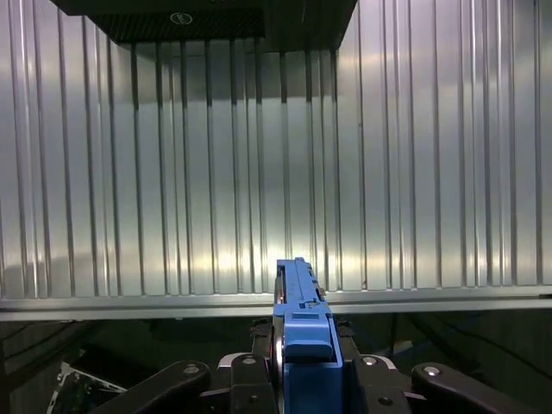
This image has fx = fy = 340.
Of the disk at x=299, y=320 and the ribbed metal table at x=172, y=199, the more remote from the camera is the ribbed metal table.
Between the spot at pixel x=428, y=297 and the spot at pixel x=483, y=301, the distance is 89 mm.
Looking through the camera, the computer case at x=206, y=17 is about 453 mm away.
